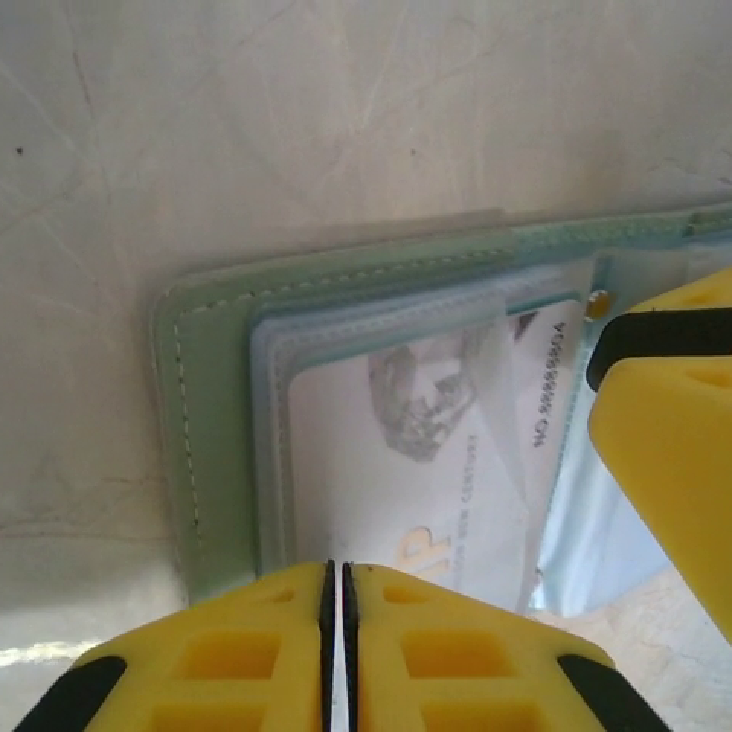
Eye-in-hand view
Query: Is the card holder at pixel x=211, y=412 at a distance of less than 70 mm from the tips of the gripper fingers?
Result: Yes.
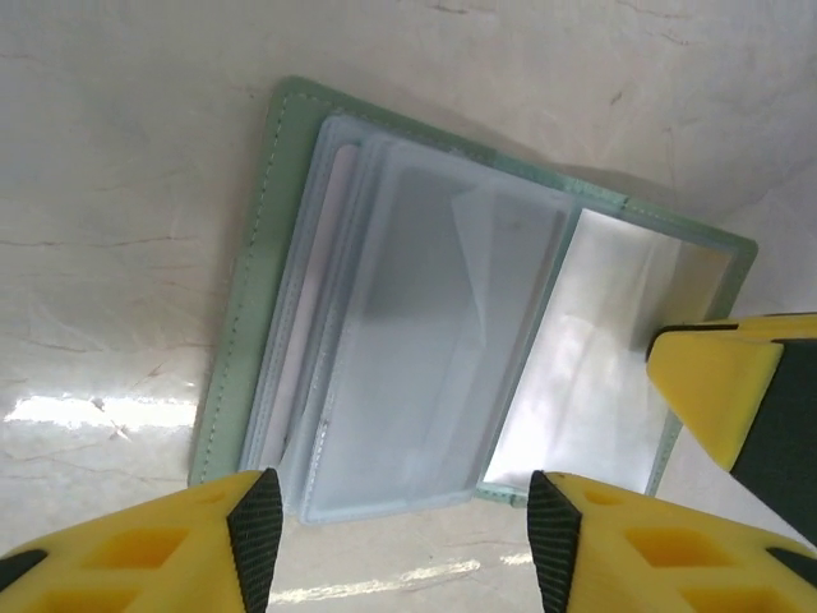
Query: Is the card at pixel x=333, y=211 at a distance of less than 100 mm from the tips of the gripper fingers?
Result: Yes.
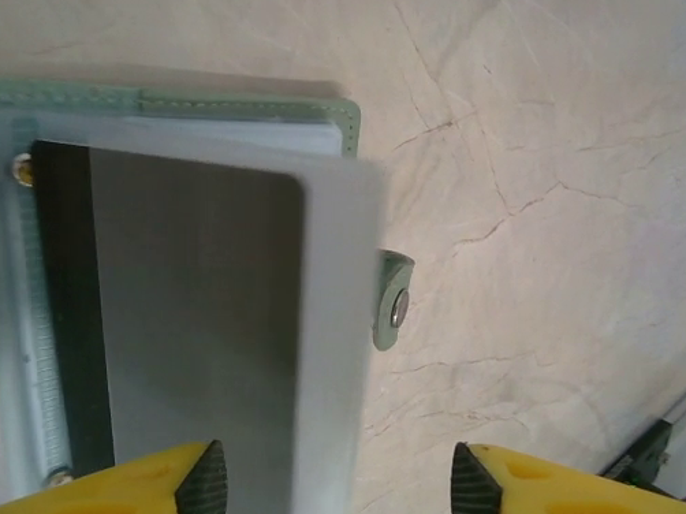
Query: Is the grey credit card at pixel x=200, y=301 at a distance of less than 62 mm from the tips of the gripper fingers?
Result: Yes.
